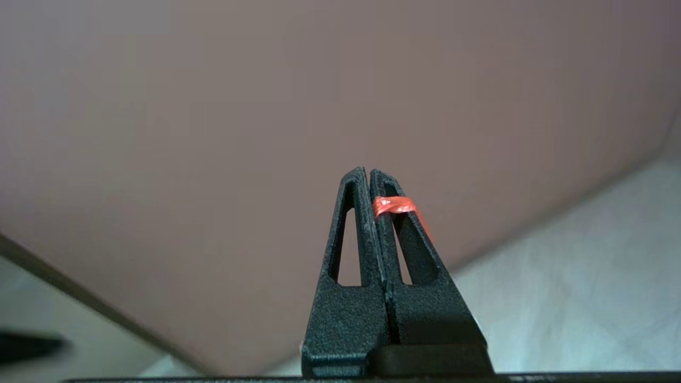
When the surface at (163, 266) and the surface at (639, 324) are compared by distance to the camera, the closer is the surface at (163, 266).
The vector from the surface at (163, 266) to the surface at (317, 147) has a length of 31.6 cm.
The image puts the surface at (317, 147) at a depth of 50.7 cm.
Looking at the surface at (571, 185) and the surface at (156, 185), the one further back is the surface at (571, 185).
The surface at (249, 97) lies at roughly 42.7 cm from the camera.
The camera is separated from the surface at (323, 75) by 44.2 cm.
